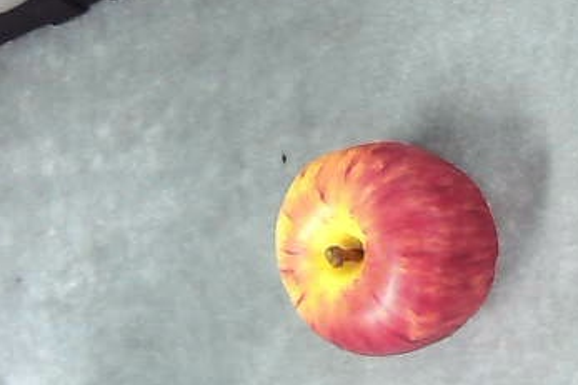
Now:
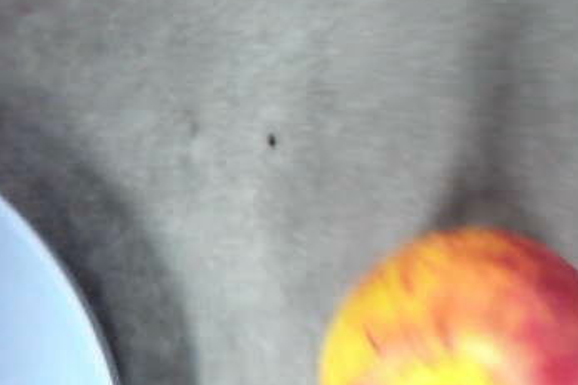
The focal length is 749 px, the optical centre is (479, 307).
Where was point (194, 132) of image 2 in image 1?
[241, 168]
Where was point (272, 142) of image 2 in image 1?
[284, 159]
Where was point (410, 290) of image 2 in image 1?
[304, 177]
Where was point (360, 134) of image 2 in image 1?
[331, 134]
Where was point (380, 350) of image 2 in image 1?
[294, 219]
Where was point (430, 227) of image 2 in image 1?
hidden
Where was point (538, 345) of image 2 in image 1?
[373, 183]
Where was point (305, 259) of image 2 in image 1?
hidden
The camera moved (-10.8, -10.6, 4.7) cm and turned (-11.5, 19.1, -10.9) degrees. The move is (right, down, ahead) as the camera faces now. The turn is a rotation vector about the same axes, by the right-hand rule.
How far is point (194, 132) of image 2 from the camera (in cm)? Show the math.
Match in image 1: (241, 168)
Lens distortion: small
Corrected for the turn = (241, 168) rotated by (11.5, -19.1, 10.9) degrees = (-53, -124)
Parallax in y = -124 - 132 = -256 px
Pixels from centre = -124 - 307 = -431 px
Depth = (focal length * move down - pixels from centre * move ahead) / parallax = (749 * (-10.6) - (-431) * 4.7) / (-256) = (-7939.4 - (-2025.7)) / (-256) = -5913.7 / (-256) = 23.1 cm
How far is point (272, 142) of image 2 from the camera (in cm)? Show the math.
Match in image 1: (284, 159)
Lens distortion: small
Corrected for the turn = (284, 159) rotated by (11.5, -19.1, 10.9) degrees = (11, -117)
Parallax in x = 11 - 272 = -261 px
Pixels from centre = 11 - 479 = -468 px
Depth = (focal length * move right - pixels from centre * move ahead) / parallax = (749 * (-10.8) - (-468) * 4.7) / (-261) = (-8089.2 - (-2199.6)) / (-261) = -5889.6 / (-261) = 22.6 cm
